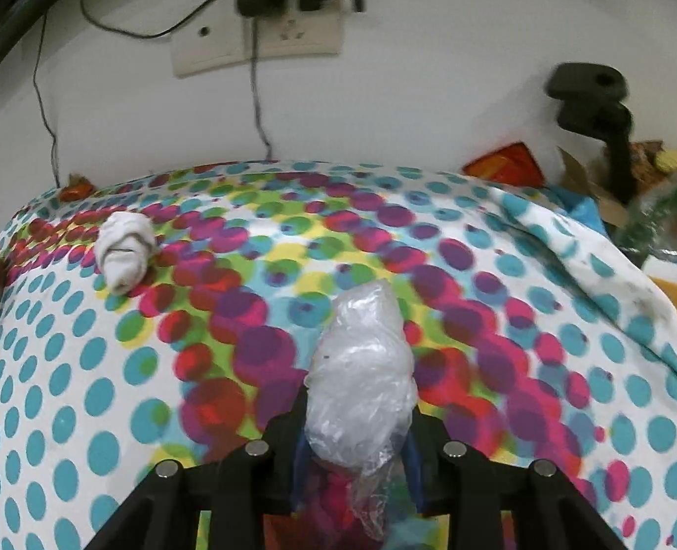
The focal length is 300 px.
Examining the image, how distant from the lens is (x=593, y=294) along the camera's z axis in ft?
0.50

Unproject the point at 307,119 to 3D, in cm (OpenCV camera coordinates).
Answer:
(-3.2, -15.8, 27.6)

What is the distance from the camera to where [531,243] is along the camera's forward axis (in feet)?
0.69

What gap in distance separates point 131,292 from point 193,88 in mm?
222

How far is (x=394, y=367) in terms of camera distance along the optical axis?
0.10 meters

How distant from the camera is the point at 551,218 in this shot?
0.589 ft

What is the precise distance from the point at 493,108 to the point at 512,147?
4.5 centimetres

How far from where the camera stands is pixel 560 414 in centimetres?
10.9

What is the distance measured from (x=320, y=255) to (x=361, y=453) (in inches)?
5.37

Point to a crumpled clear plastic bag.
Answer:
(360,378)

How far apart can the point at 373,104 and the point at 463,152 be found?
0.10m

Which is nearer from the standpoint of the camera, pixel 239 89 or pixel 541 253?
pixel 541 253

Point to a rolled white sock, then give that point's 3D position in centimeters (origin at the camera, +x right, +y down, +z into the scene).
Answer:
[125,249], at (-14.8, -2.2, 17.3)

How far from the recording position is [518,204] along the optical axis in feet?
0.65

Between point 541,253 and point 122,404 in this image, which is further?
point 541,253

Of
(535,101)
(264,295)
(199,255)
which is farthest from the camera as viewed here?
(535,101)

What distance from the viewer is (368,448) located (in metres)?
0.07

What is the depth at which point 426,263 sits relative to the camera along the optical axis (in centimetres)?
18.8

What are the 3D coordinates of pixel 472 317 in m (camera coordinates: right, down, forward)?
(0.075, 0.022, 0.157)
